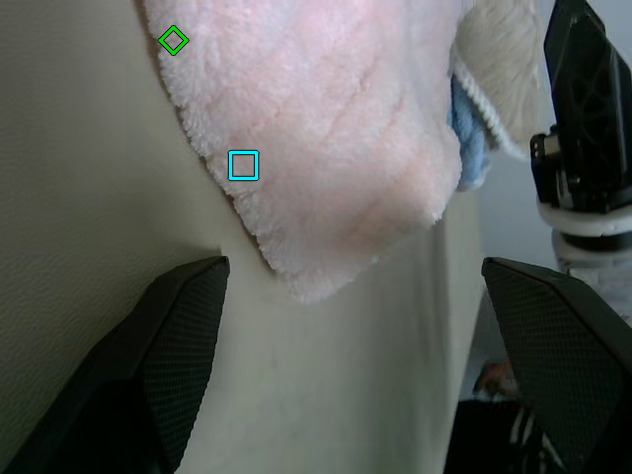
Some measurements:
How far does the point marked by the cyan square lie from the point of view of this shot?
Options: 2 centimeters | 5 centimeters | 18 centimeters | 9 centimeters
9 centimeters
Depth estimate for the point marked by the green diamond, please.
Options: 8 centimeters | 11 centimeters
8 centimeters
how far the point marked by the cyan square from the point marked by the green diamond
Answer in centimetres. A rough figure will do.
3 centimeters.
